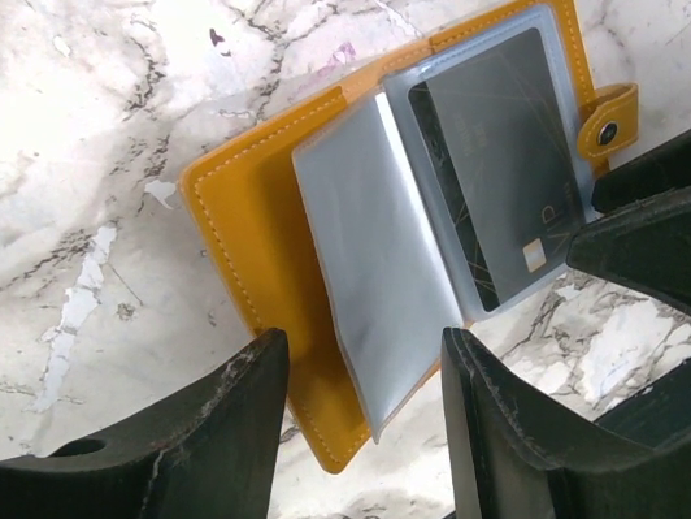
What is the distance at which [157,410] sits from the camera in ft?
0.30

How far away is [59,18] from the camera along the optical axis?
151mm

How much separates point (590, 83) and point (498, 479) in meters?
0.17

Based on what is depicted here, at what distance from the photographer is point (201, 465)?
0.08 metres

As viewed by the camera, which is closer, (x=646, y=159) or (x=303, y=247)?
(x=303, y=247)

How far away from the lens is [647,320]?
0.25 meters

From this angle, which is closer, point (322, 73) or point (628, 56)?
point (322, 73)

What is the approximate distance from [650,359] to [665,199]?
13.8 centimetres

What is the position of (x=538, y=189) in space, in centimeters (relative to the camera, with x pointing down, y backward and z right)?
(-2.5, -19.7, 6.9)

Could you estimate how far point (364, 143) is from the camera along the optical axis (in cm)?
16.2

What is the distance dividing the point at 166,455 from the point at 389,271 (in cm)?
10.6

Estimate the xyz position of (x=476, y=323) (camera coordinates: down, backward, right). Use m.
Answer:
(0.026, -0.222, 0.053)

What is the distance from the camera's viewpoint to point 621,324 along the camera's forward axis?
249 millimetres

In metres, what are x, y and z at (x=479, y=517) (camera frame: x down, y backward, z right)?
(0.043, -0.090, 0.022)

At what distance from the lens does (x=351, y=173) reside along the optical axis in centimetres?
15.7

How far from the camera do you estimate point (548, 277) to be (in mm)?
209

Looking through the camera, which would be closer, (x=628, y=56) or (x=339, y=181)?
(x=339, y=181)

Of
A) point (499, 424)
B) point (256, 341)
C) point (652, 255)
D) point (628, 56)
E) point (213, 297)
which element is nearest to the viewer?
point (499, 424)

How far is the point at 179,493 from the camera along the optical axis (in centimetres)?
7.2

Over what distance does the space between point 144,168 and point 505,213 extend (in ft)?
0.38

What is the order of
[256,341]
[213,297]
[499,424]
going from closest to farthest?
1. [499,424]
2. [256,341]
3. [213,297]

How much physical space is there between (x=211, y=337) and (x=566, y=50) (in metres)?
0.16

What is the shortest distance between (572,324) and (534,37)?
4.82 inches
